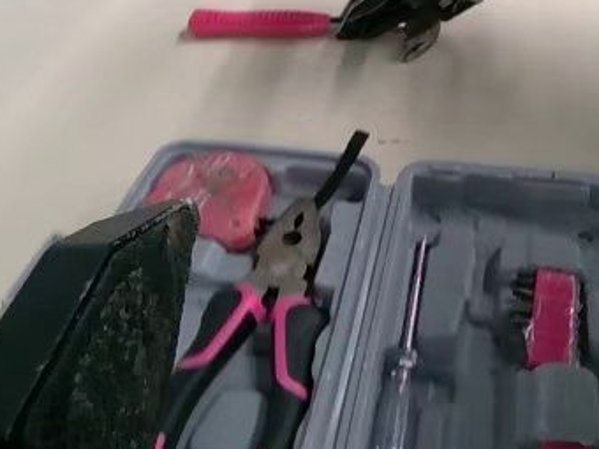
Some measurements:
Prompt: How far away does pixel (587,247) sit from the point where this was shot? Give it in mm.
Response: 297 millimeters.

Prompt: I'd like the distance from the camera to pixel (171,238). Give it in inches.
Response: 3.7 inches.

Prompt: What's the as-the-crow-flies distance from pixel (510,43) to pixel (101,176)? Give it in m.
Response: 0.265 meters.

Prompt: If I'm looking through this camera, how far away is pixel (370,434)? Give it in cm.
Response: 24.3 centimeters.

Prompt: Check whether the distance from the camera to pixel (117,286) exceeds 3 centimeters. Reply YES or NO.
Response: YES.

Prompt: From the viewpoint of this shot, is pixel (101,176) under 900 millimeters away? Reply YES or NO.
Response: YES.

